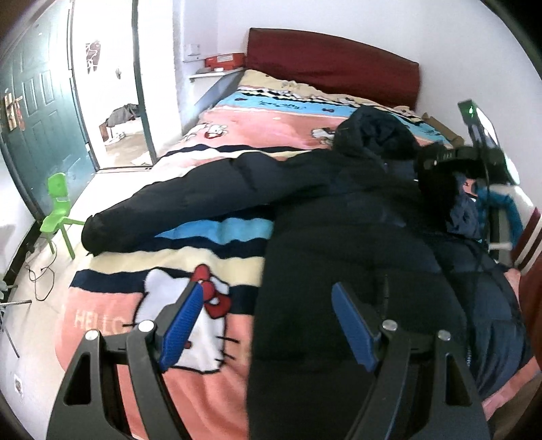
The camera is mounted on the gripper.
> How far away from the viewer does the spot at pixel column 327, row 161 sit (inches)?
About 16.9 inches.
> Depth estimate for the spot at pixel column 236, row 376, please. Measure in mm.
177 millimeters from the camera.
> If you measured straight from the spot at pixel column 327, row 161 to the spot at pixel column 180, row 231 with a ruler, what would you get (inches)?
Around 13.1 inches, point to point.
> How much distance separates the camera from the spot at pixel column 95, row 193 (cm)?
The depth is 121.6 centimeters.
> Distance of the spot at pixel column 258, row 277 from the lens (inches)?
I'd estimate 10.1 inches.
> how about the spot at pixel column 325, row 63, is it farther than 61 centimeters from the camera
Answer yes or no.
yes
